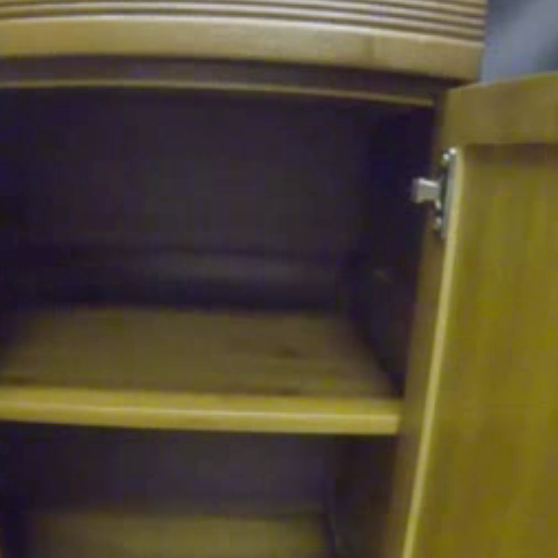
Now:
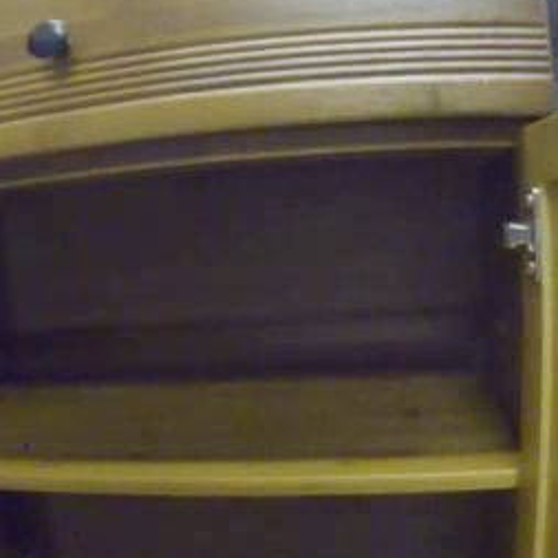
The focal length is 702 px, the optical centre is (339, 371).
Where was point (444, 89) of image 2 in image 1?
[379, 43]
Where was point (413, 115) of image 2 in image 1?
[343, 65]
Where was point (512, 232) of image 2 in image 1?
[420, 187]
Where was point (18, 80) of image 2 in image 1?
out of view
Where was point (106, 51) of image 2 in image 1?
out of view
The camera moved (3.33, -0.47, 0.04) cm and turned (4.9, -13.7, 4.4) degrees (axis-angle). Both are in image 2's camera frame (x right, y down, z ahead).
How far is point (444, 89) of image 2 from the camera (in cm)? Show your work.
In image 1: (379, 43)
Lens distortion: too large to triangulate
Depth: about 34.2 cm
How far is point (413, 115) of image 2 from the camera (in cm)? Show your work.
In image 1: (343, 65)
Lens distortion: too large to triangulate
Depth: about 34.8 cm
